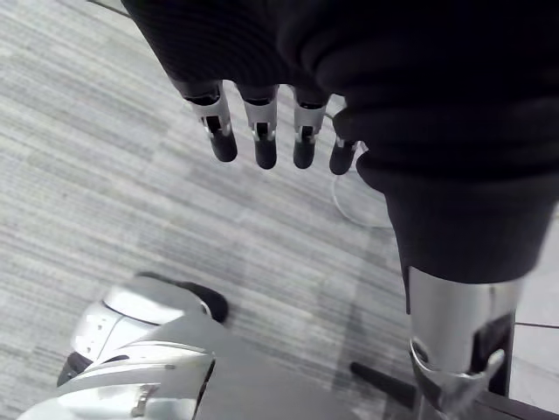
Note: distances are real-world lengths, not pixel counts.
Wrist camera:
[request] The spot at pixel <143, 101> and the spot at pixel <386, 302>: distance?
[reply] 30.3 in
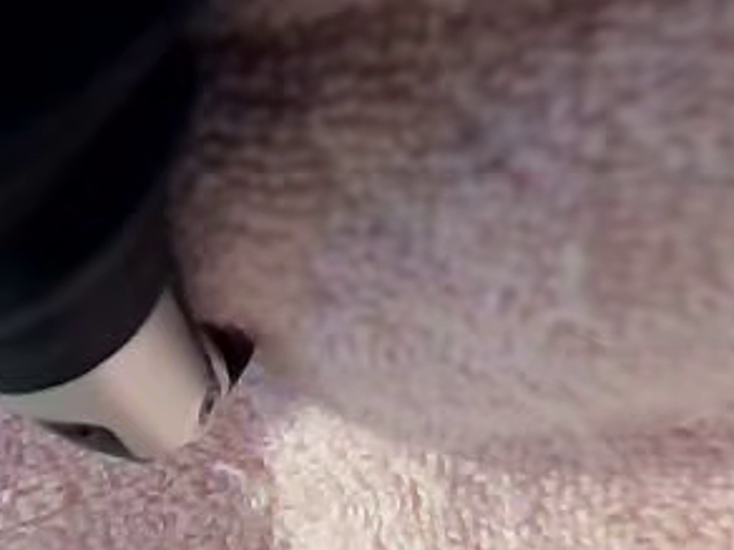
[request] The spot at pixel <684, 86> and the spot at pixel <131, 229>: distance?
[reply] 2.5 in
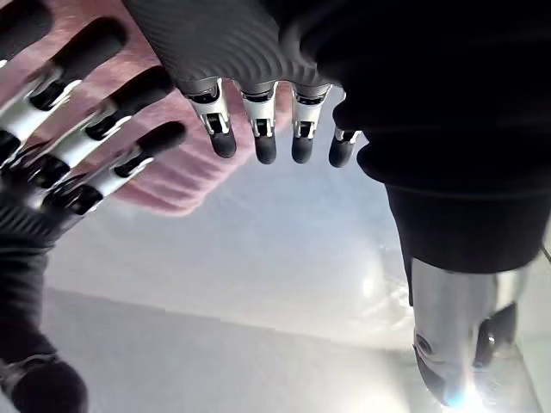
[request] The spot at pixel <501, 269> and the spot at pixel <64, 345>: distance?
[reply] 34.1 in
